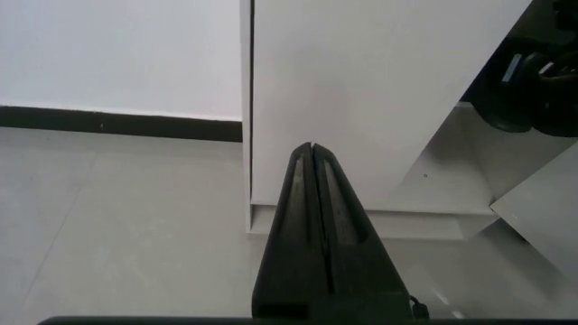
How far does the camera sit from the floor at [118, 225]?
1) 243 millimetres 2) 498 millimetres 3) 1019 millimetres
2
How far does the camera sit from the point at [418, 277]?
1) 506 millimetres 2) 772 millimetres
1
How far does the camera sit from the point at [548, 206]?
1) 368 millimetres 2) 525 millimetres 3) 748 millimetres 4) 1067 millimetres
1
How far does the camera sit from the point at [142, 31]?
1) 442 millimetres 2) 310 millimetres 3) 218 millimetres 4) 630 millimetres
1
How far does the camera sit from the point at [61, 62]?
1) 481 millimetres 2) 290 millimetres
1
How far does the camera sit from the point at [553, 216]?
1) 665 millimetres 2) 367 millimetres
2
